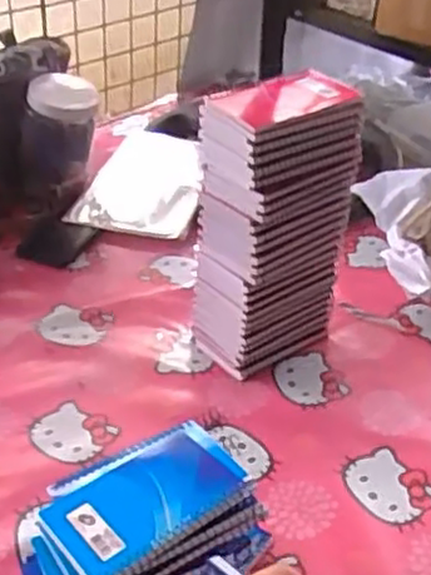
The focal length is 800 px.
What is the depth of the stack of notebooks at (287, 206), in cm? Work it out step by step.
Edges: (279, 77), (265, 368)
Real size ≈ 30.4 cm
Size in pixels = √((279 − 265)² + (368 − 77)²) = 291 px
Depth = focal length × real size / size in pixels = 800 × 30.4 / 291 = 83.6 cm
